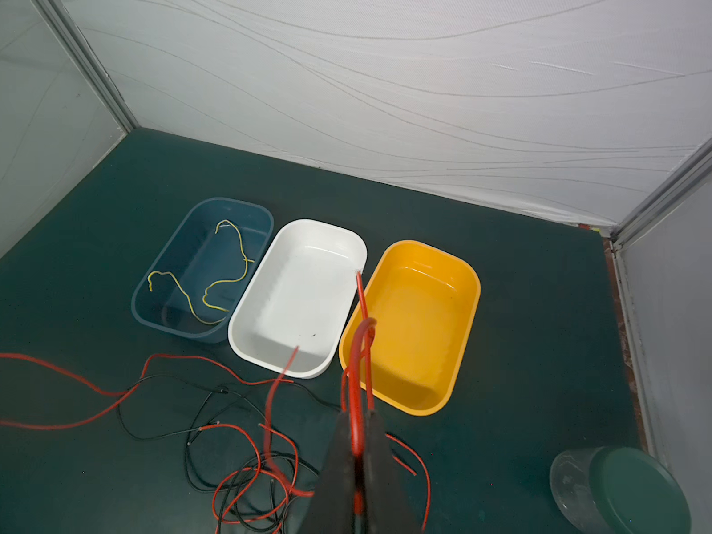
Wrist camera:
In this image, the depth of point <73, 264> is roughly 576 mm.
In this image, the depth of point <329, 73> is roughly 534 mm.
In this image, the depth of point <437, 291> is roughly 538 mm.
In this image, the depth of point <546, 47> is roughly 417 mm.
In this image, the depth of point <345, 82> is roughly 538 mm.
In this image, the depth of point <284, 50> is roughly 522 mm.
